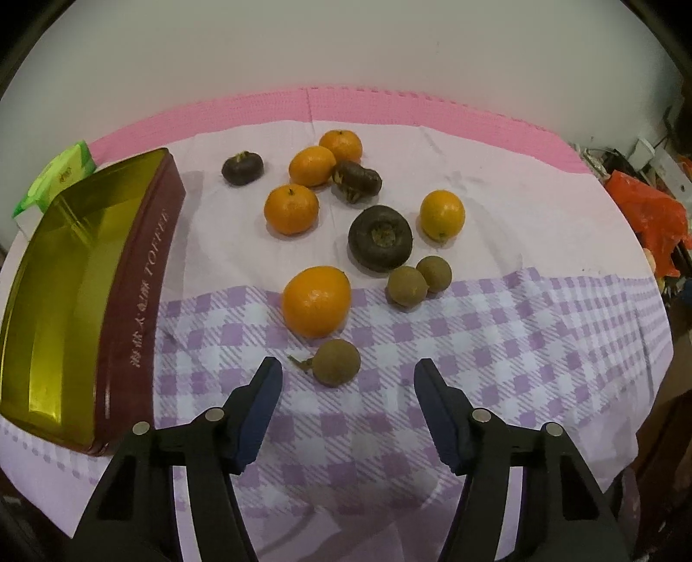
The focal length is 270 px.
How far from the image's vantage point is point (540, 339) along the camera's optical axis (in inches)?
5.92

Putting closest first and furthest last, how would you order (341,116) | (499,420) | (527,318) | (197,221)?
(499,420) → (527,318) → (197,221) → (341,116)

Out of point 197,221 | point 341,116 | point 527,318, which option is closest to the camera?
point 527,318

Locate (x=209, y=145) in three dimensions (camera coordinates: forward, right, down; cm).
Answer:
(24.1, -15.6, -16.8)

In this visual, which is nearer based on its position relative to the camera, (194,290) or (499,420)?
(499,420)

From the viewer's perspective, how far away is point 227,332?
0.436 ft

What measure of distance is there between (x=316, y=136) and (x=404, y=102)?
16.1 centimetres

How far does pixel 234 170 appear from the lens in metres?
0.197

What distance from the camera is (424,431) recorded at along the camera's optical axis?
0.116m

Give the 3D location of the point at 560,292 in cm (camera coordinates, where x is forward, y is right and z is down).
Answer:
(17.5, 18.5, 0.0)

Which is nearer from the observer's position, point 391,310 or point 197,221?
point 391,310

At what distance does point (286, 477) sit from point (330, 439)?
0.028m

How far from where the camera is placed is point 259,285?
156 millimetres

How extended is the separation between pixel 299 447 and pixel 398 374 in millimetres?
60

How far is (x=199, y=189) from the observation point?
0.203m

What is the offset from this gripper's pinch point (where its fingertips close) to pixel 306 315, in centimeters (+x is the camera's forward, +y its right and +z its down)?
(0.2, -2.0, -2.3)

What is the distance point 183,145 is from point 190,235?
172mm

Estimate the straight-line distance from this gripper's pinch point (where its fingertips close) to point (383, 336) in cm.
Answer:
2.5

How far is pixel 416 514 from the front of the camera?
0.093 metres

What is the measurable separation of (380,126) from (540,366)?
11.79 inches

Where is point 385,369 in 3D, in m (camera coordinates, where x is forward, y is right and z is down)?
(0.129, 0.020, 0.039)

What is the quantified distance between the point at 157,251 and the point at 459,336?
0.693 ft

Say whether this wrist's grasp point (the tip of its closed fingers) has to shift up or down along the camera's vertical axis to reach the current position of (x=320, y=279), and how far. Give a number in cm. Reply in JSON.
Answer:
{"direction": "up", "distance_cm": 4.2}

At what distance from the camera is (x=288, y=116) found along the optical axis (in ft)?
0.914

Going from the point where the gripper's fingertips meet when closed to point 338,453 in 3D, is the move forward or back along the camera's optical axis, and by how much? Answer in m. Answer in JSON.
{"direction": "back", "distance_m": 0.024}

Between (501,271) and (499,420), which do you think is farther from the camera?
(501,271)

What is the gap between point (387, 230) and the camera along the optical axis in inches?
6.40
